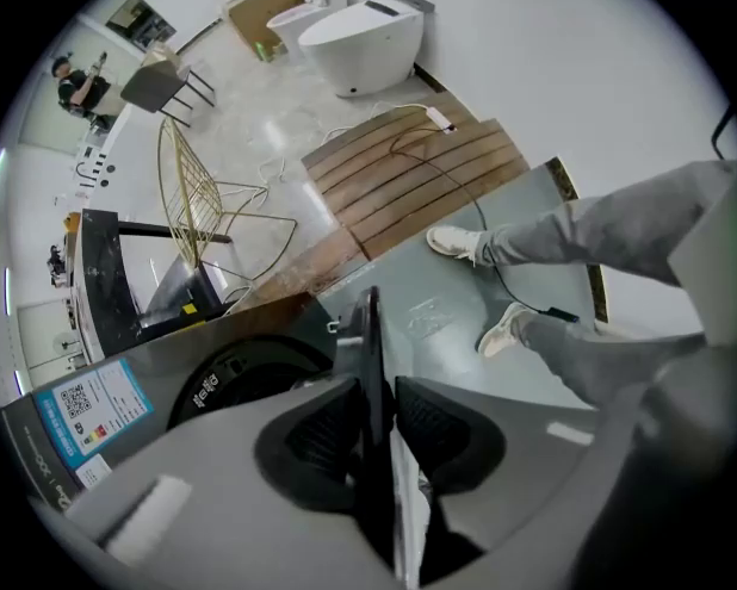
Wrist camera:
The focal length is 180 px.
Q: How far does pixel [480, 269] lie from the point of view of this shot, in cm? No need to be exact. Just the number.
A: 63
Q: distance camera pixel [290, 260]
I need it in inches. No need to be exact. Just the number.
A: 37
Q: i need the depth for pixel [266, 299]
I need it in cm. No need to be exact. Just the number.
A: 69
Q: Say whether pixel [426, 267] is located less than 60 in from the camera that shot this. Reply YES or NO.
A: YES
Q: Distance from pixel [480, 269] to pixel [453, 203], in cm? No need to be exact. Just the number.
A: 31
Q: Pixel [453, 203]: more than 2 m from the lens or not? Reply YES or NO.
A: NO
